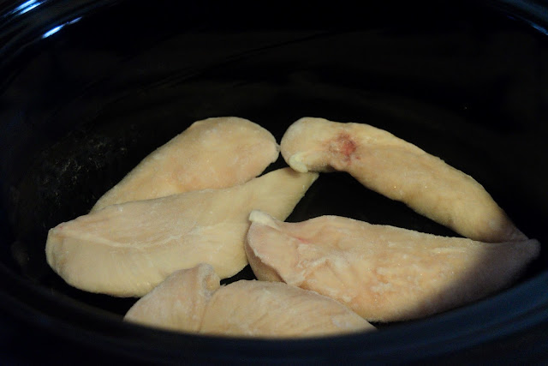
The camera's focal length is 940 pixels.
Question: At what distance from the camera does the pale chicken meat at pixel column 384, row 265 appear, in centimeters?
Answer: 54.7 centimeters

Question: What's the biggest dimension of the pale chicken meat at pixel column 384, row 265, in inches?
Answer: 6.3 inches

